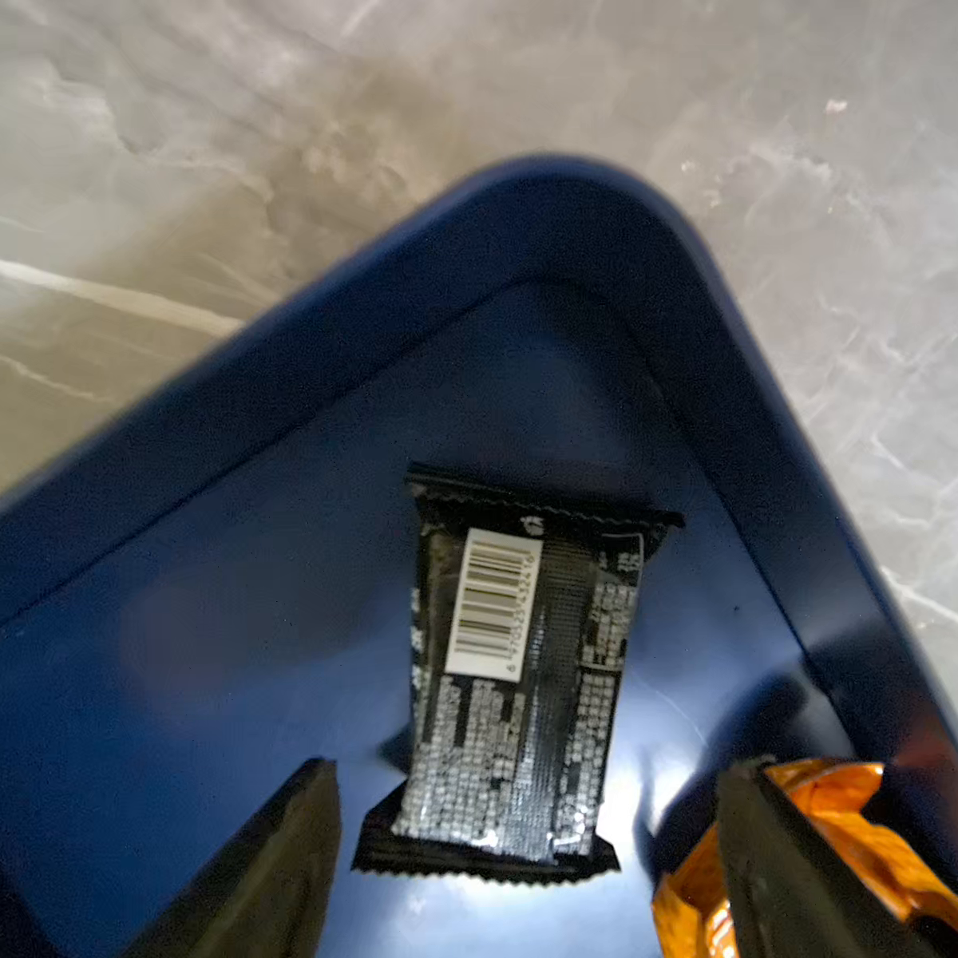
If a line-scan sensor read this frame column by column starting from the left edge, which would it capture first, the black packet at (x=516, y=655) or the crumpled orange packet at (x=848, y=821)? the black packet
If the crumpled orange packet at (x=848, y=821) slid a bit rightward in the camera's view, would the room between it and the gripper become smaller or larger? larger
